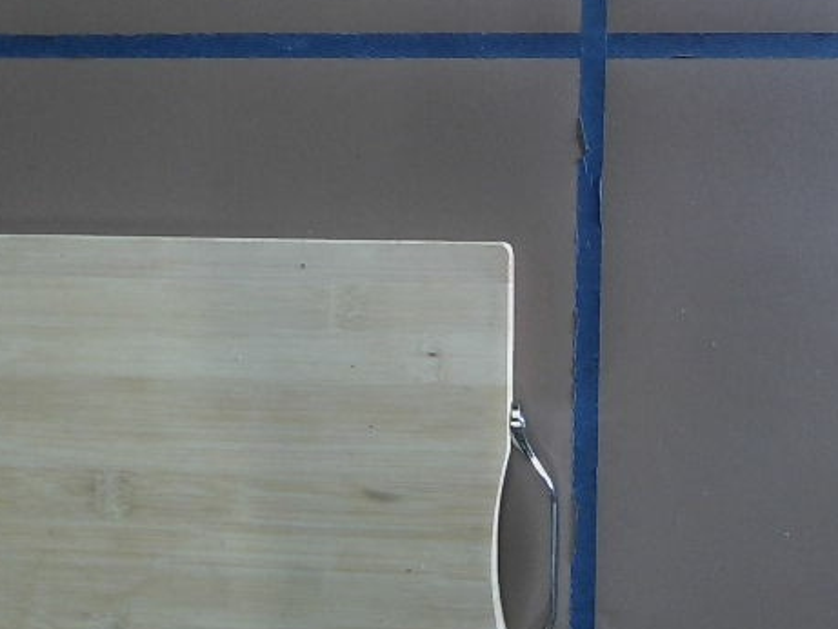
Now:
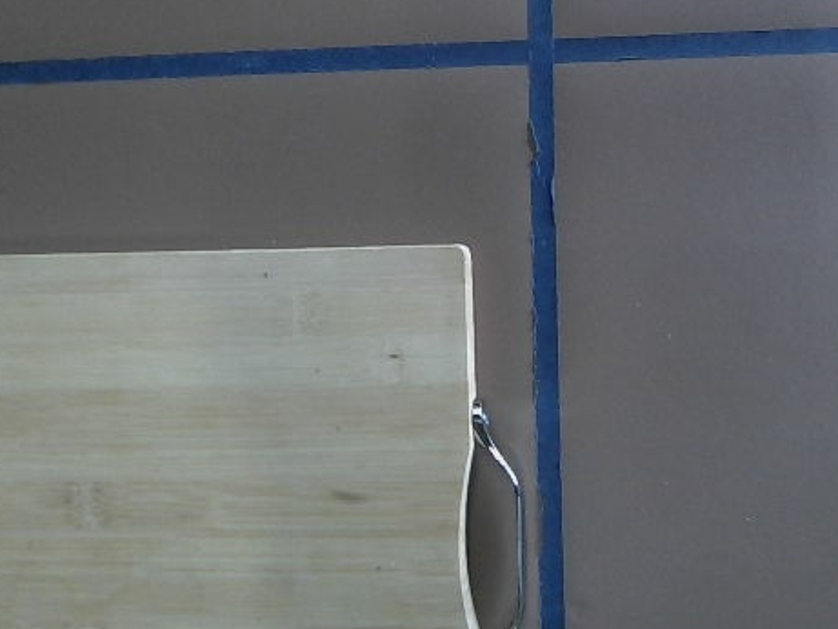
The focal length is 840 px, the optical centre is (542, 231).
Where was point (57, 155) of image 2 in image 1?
[89, 133]
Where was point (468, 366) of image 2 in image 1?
[507, 367]
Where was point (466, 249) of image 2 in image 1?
[509, 248]
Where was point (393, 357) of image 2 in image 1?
[431, 355]
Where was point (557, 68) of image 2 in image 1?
[610, 63]
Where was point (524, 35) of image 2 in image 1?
[577, 28]
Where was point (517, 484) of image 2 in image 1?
[552, 488]
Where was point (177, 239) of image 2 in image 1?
[210, 224]
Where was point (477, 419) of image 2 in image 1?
[514, 421]
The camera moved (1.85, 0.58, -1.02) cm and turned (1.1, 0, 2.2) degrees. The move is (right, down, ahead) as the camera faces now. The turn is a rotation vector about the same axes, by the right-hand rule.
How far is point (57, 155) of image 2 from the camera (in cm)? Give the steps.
Same point in image 1: (89, 133)
Lens distortion: small
With the camera's turn undone = (89, 133) rotated by (-1.1, 0, -2.2) degrees = (87, 167)
Disparity in x = 87 - 57 = 30 px
Pixels from centre = 87 - 542 = -455 px
Depth = (focal length * move right - pixels from centre * move ahead) / disparity = (840 * 1.85 - (-455) * (-1.02)) / 30 = (1554 - 464.1) / 30 = 1089.9 / 30 = 36.3 cm
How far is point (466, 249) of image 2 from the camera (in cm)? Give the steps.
Same point in image 1: (509, 248)
Lens distortion: small
With the camera's turn undone = (509, 248) rotated by (-1.1, 0, -2.2) degrees = (510, 265)
Disparity in x = 510 - 466 = 44 px
Pixels from centre = 510 - 542 = -32 px
Depth = (focal length * move right - pixels from centre * move ahead) / disparity = (840 * 1.85 - (-32) * (-1.02)) / 44 = (1554 - 32.64) / 44 = 1521.36 / 44 = 34.6 cm
